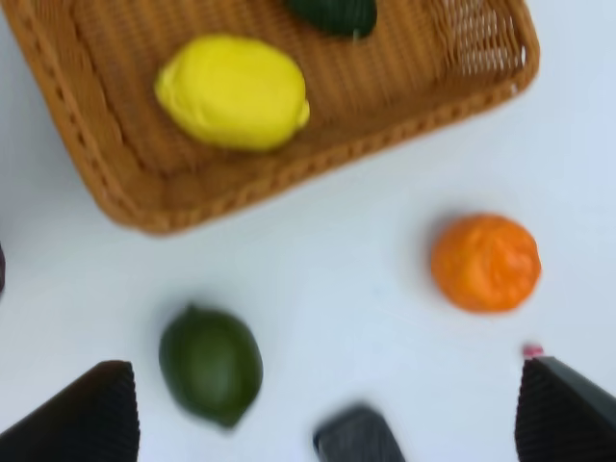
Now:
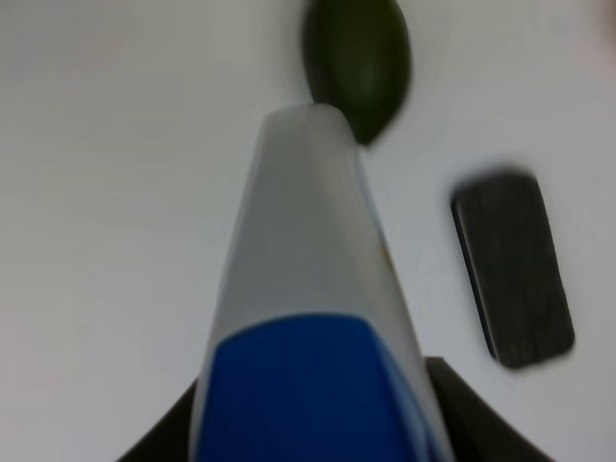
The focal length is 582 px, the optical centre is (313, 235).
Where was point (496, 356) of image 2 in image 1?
out of view
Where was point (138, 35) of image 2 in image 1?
out of view
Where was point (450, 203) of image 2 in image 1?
[312, 441]
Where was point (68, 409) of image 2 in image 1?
out of view
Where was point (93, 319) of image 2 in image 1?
out of view
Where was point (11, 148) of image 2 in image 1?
out of view
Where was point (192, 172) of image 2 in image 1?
out of view
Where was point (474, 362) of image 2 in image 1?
out of view
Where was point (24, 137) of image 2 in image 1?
out of view
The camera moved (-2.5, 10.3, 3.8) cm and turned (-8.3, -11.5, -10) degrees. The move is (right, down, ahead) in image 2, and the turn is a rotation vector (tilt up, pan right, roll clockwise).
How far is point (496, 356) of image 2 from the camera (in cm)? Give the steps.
Same point in image 1: out of view, so can't triangulate
Estimated depth ≈ 36.6 cm
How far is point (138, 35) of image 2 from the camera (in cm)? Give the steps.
Same point in image 1: out of view, so can't triangulate
Estimated depth ≈ 32.8 cm
